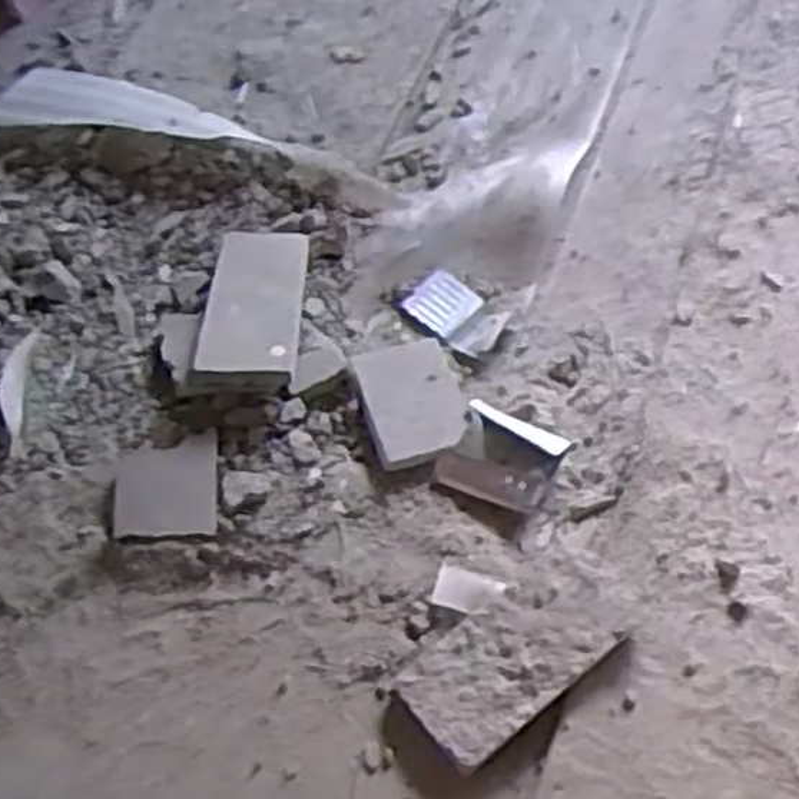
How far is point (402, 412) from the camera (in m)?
0.857
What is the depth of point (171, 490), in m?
0.823
